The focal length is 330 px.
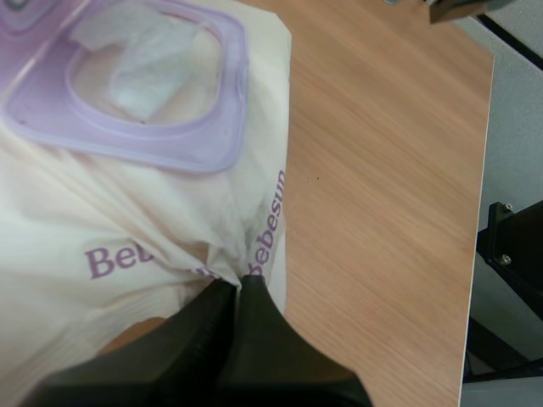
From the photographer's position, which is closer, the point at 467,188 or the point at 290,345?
the point at 290,345

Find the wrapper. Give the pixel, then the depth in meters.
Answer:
(103, 220), 0.106 meters

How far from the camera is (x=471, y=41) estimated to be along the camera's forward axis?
1.856ft

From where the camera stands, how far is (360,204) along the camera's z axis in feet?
0.80

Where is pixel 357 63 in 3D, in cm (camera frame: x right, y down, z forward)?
(8.6, -15.1, 35.3)

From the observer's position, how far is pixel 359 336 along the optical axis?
19.0cm

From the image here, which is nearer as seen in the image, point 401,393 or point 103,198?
point 103,198

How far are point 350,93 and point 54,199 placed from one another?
27.5cm

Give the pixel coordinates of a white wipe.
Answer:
(139,64)

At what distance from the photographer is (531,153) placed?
0.72 m

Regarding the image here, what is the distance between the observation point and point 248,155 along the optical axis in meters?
0.13

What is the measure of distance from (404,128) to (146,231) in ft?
0.94

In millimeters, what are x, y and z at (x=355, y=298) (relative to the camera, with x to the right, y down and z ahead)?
(48, 59, 202)

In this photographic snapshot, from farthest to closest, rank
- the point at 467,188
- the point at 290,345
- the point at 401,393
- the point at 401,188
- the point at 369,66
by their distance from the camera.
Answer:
the point at 369,66 > the point at 467,188 > the point at 401,188 > the point at 401,393 > the point at 290,345

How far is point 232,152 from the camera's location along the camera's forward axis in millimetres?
124

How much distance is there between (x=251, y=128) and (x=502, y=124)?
29.60 inches

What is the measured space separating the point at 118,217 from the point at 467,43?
0.64 metres

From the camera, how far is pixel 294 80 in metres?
0.29

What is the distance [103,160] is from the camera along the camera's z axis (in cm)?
10.6
